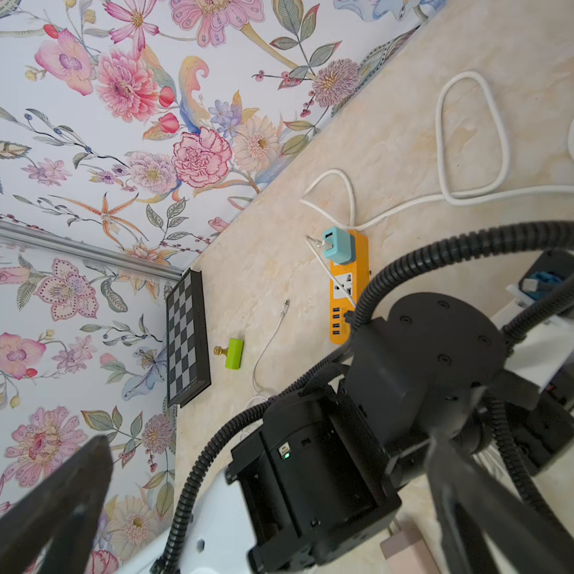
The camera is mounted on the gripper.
- the orange power strip at (351,273) L-R distance from jaws: 4.5 inches right
- gripper advance to level with the orange power strip at (351,273): 13.9 inches
